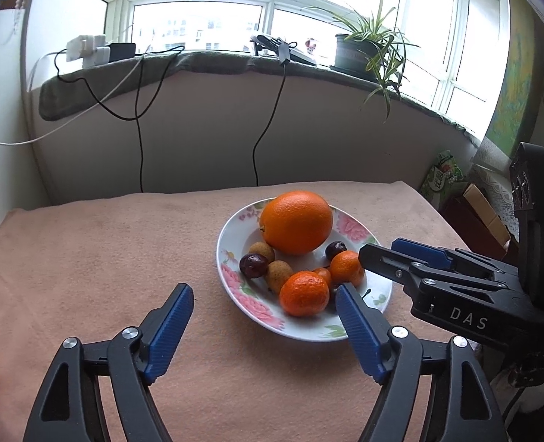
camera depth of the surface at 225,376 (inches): 5.7
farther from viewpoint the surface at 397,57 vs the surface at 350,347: surface at 397,57
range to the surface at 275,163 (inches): 19.1
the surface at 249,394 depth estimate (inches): 5.3
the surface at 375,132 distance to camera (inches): 20.7
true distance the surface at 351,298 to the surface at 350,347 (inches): 4.7
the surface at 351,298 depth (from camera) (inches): 3.6
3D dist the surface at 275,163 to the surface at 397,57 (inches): 14.2
